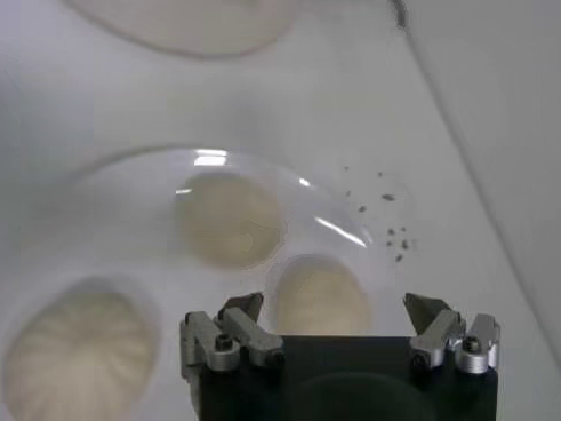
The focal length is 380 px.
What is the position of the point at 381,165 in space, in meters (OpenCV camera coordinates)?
(0.110, -0.049, 0.400)

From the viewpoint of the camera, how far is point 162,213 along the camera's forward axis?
1.012ft

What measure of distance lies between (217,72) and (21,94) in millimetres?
163

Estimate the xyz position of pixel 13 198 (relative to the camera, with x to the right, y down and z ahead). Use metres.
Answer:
(-0.194, -0.009, 0.291)

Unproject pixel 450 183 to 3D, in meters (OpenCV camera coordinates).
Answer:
(0.199, -0.031, 0.420)

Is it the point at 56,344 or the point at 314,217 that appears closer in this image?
the point at 56,344

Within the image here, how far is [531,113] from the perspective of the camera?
0.403 metres

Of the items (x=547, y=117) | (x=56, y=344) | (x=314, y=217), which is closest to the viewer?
(x=56, y=344)

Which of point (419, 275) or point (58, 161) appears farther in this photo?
point (419, 275)

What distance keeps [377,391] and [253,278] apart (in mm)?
195

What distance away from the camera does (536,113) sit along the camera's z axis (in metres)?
0.397

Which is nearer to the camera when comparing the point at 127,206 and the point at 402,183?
the point at 127,206

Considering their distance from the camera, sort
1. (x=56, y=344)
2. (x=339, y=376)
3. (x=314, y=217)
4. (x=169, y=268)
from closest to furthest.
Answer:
(x=339, y=376)
(x=56, y=344)
(x=169, y=268)
(x=314, y=217)

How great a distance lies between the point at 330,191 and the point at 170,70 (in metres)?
0.191

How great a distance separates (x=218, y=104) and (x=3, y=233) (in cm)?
19.9

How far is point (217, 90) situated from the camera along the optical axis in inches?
14.67

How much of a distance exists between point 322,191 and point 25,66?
271mm

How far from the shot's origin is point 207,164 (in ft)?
1.087

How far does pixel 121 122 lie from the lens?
1.098 feet

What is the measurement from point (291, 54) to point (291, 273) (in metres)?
0.247

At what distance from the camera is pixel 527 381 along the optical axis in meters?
0.355

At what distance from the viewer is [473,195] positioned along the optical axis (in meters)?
0.424

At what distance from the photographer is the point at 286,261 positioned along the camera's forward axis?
326mm
